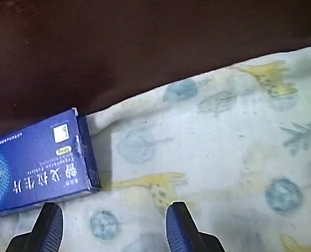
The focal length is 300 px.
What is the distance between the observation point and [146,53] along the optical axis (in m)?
0.17

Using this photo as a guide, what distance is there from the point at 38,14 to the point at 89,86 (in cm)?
6.2

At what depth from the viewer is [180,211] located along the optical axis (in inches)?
4.40

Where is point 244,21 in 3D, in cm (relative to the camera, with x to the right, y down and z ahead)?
(5.3, -6.0, 15.8)

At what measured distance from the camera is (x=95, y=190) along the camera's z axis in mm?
174

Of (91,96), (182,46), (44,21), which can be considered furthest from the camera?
(91,96)

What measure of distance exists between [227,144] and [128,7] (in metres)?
0.10

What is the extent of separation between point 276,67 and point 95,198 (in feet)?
0.47

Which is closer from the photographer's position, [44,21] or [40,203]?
[44,21]

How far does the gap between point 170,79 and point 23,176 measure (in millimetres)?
117

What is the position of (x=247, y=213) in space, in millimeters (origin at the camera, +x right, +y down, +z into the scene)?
(50, 46, 148)

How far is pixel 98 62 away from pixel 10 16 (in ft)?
0.20

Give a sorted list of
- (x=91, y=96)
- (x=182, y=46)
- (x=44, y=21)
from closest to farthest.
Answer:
(x=44, y=21) < (x=182, y=46) < (x=91, y=96)

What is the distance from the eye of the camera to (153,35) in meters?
0.16

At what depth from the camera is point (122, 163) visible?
7.36 inches

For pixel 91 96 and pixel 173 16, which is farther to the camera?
pixel 91 96

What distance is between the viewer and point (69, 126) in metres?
0.18

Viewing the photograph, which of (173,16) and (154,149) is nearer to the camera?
(173,16)

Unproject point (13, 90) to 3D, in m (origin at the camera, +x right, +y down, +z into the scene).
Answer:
(-0.097, -0.025, 0.184)

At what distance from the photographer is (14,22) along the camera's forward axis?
0.469ft

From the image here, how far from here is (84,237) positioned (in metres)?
0.17

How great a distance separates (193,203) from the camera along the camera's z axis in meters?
0.16

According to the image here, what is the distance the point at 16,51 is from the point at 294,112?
0.17 m
